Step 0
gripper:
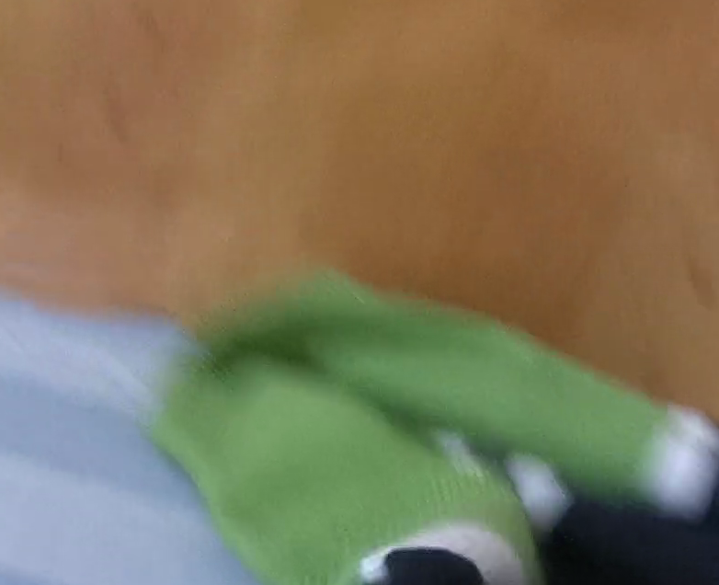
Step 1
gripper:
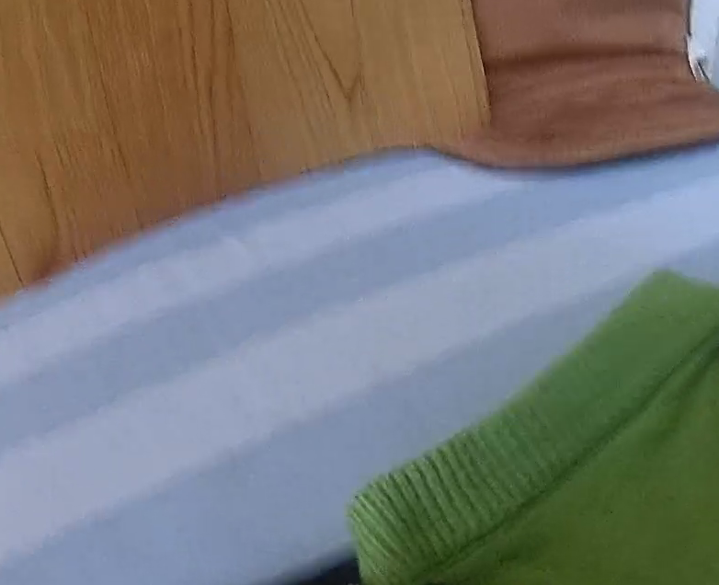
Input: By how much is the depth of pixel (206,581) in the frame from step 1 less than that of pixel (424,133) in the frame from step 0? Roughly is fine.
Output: 0.20 m
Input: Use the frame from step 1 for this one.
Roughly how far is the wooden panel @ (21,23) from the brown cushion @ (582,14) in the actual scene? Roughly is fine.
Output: 0.43 m
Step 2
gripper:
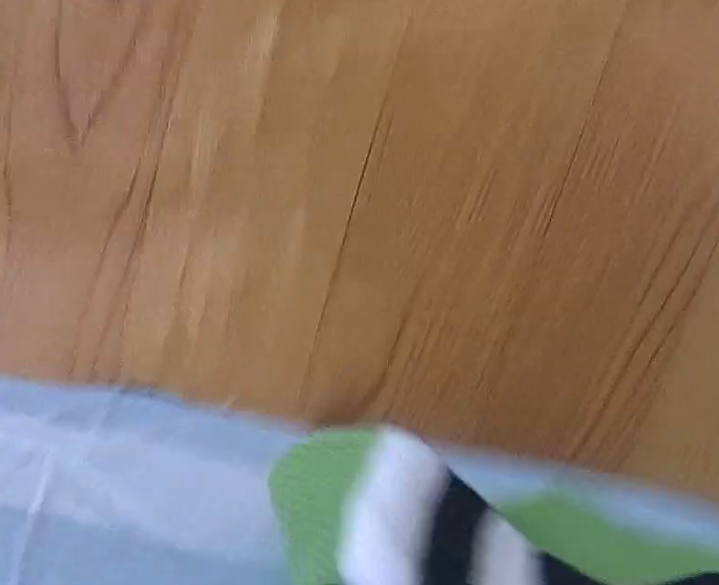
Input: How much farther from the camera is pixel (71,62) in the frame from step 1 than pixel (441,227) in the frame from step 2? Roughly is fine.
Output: 0.08 m
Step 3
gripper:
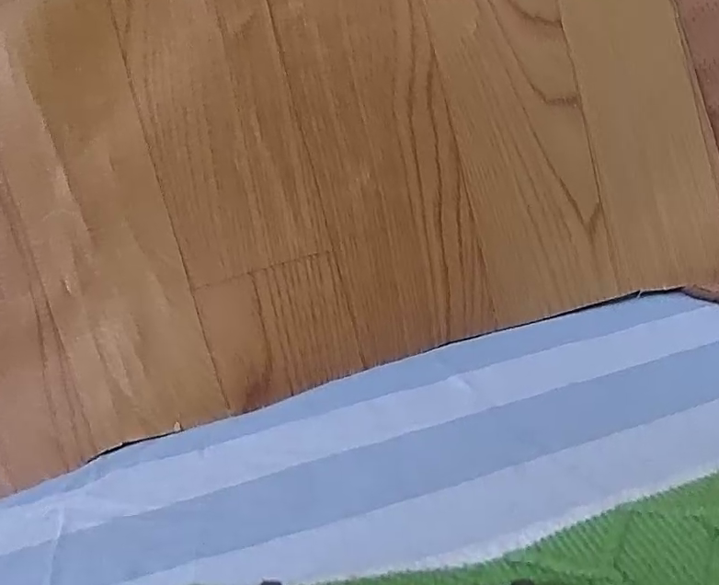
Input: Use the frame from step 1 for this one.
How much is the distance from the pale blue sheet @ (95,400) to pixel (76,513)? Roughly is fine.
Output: 0.07 m
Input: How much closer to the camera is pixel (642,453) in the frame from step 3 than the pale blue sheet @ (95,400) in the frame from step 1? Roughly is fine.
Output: 0.05 m
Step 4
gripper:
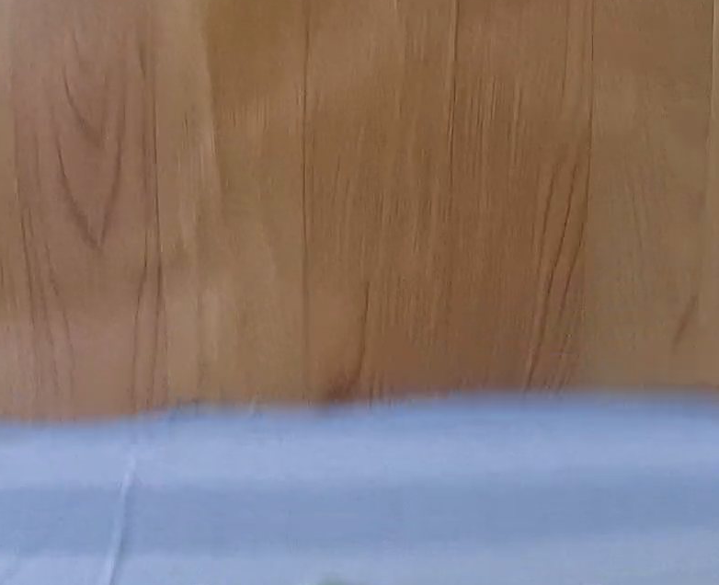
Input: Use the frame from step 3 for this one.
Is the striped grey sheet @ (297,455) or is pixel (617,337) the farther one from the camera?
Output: Pixel (617,337)
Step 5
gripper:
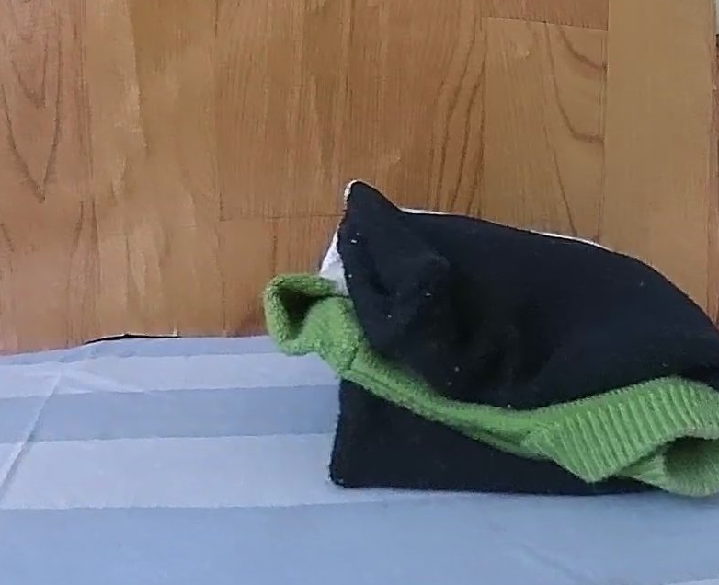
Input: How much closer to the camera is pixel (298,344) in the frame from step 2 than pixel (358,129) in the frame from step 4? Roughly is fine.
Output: 0.09 m
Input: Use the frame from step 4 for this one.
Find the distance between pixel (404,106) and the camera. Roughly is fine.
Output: 0.39 m
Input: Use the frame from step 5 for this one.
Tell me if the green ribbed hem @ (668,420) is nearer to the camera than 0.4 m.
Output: Yes
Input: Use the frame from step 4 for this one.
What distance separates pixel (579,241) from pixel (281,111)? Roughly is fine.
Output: 0.19 m
